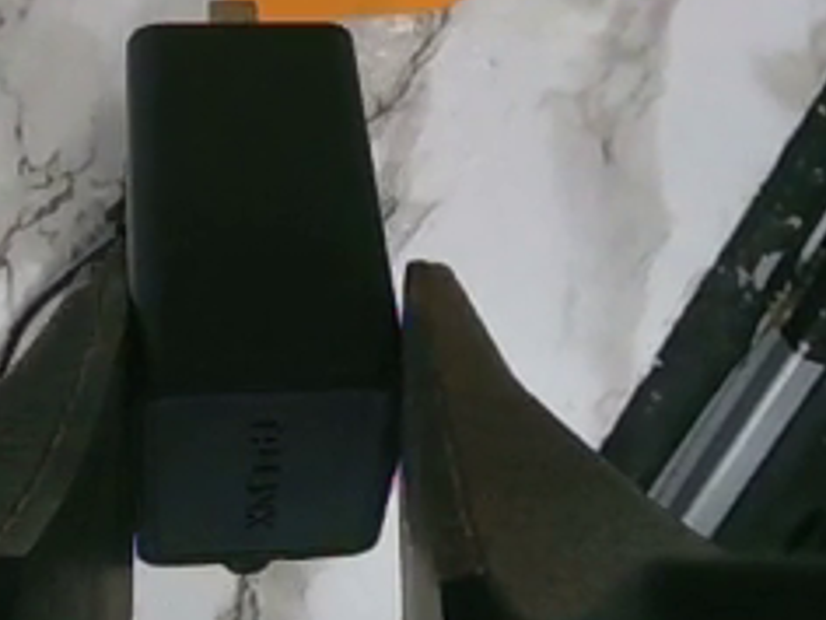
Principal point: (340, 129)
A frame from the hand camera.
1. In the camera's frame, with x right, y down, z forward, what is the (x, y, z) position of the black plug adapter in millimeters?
-9, 9, 138
